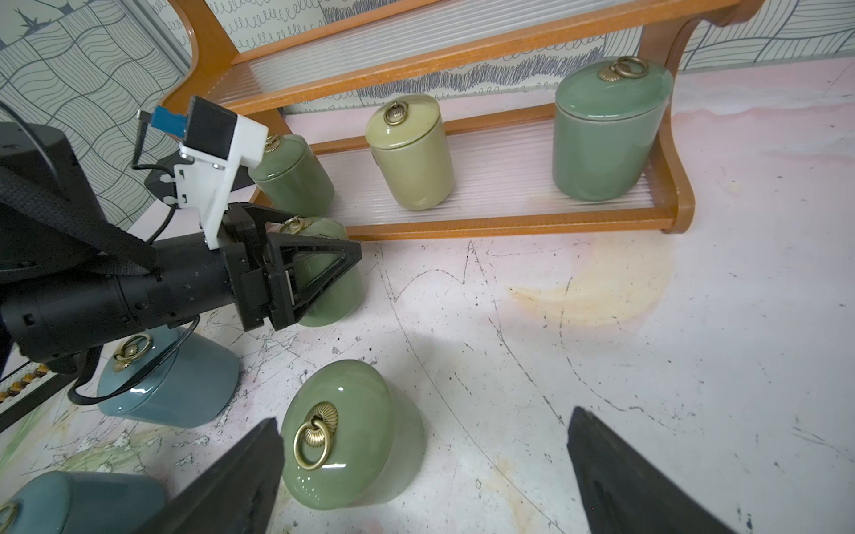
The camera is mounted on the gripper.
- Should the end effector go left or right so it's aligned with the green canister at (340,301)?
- From what I can see, left.
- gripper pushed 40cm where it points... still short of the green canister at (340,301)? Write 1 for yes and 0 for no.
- 0
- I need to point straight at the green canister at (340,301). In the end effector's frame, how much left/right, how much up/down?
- You'd move 8.0cm left and 7.1cm down.
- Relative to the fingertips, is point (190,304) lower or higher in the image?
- In the image, point (190,304) appears higher than the fingertips.
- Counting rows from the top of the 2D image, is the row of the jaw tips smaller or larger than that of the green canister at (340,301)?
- The row number is larger for the jaw tips.
